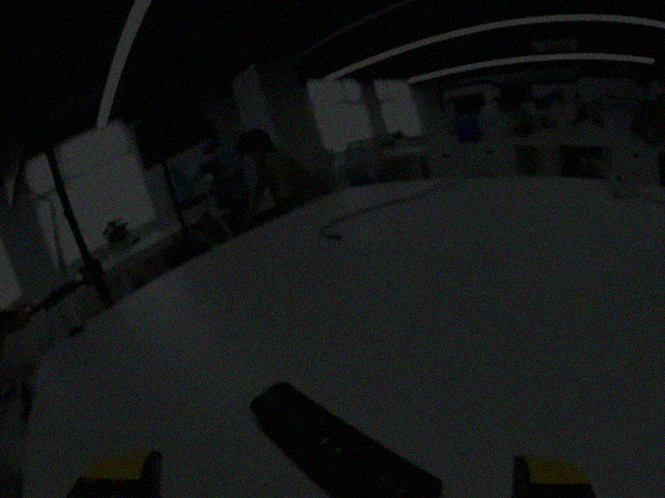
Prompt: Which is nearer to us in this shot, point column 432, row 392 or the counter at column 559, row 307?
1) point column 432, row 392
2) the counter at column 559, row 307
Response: 1

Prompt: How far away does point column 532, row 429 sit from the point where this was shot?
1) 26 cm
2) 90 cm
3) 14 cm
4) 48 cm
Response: 3

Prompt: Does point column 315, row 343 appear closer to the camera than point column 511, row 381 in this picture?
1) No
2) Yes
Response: 1

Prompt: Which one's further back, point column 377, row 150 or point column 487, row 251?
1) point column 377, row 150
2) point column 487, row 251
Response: 1

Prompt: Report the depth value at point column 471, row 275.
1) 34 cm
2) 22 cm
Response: 1

